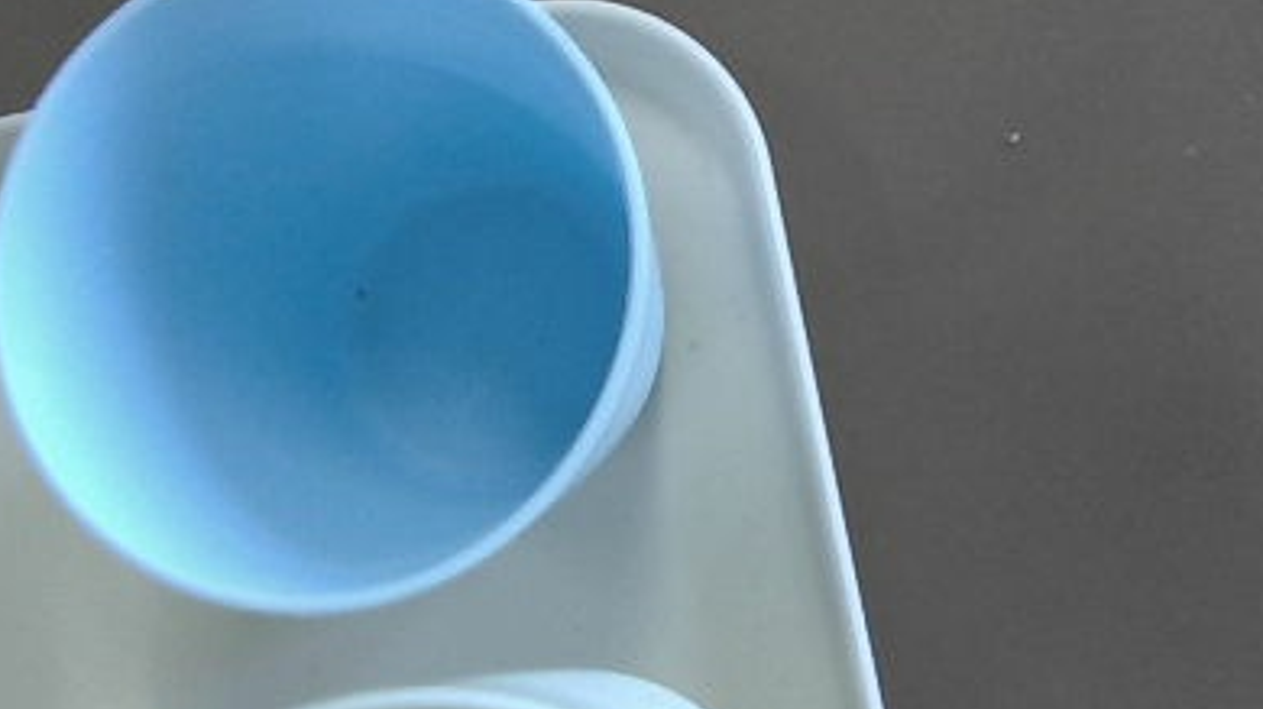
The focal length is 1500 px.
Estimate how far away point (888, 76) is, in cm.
25.1
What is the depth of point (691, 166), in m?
0.249
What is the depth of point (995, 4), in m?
0.251
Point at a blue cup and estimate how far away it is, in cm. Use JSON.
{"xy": [325, 280], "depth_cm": 24.4}
